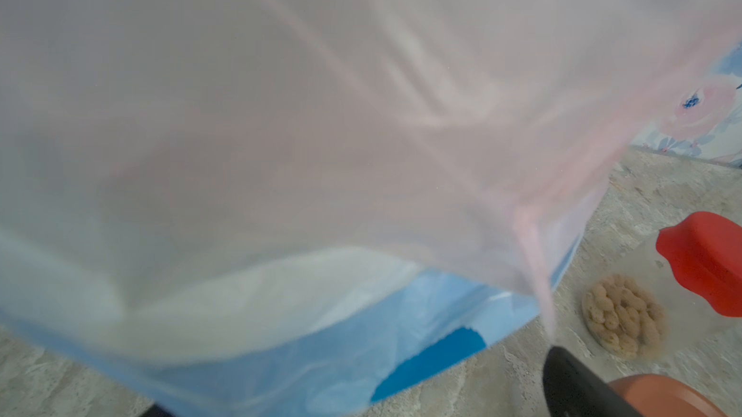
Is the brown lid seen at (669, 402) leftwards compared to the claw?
nope
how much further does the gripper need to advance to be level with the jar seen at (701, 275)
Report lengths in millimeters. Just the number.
108
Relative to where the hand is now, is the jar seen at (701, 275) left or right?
right
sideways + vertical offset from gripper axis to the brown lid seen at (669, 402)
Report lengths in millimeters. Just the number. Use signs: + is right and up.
138, -76
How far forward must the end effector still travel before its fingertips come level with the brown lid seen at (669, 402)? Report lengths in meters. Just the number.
0.032
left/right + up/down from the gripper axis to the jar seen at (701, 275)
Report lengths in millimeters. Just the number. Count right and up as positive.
216, -69
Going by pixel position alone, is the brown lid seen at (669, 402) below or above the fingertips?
below
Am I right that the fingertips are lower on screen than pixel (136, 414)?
nope
